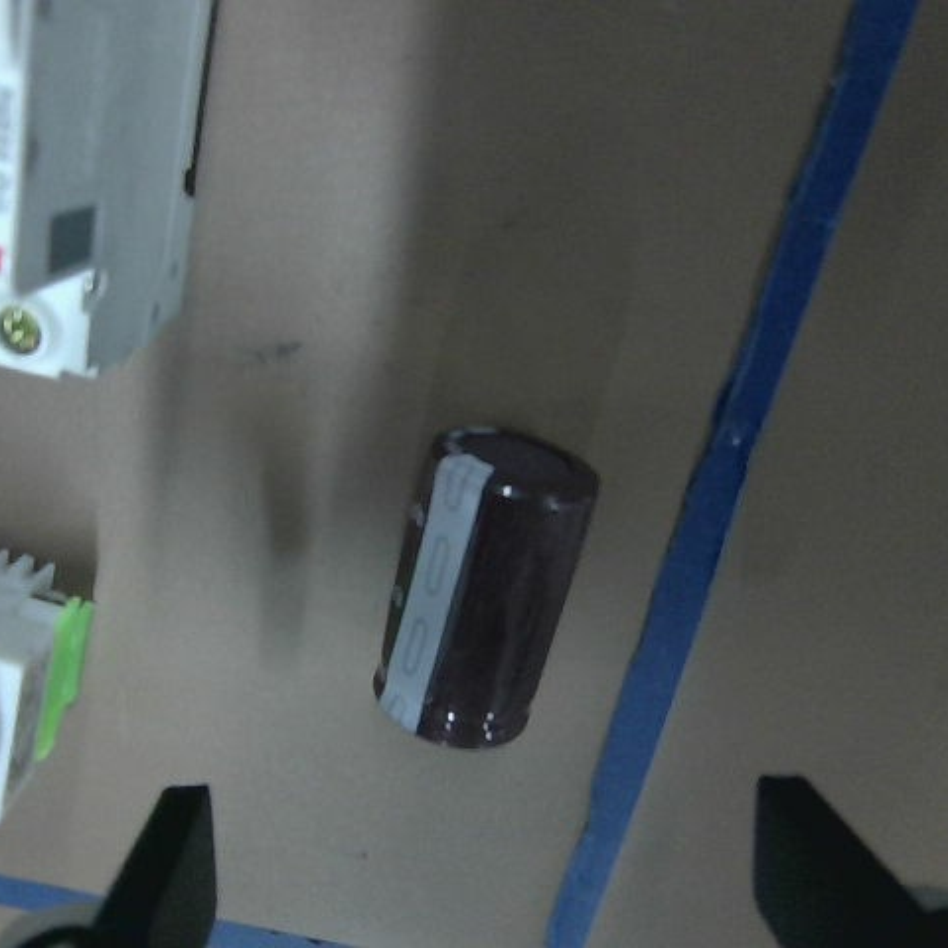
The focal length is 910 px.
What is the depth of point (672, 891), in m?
0.207
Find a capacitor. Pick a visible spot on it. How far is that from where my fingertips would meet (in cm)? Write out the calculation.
Where the fingertips would meet: pixel (477, 805), depth ≈ 16.0 cm
Capacitor: pixel (500, 514), depth ≈ 14.9 cm
Forward = object depth - fingertip depth = 14.9 - 16.0 = -1.1 cm
Right of the fingertips ≈ 0.3 cm
Down from the fingertips ≈ -5.2 cm
Total distance = √(forward² + right² + down²) = √((-1.1)² + 0.3² + (-5.2)²) = 5.3 cm
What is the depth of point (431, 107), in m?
0.152
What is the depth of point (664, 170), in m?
0.152
